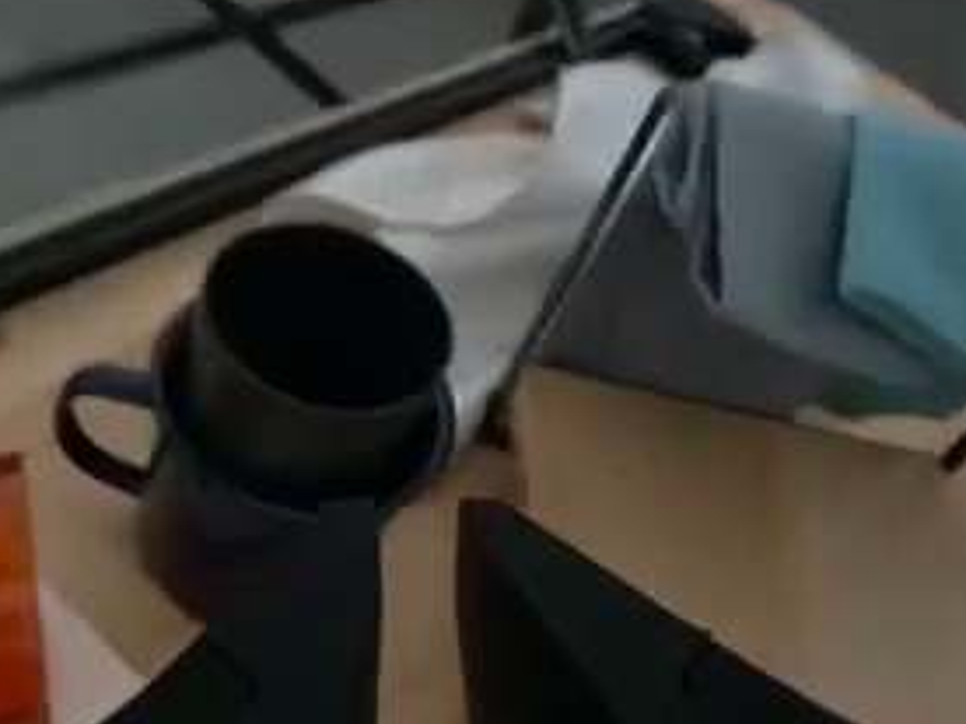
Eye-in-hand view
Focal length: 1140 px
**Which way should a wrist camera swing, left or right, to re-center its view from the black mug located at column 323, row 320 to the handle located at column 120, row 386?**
Left.

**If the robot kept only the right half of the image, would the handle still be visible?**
No.

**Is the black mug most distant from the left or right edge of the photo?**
Right.

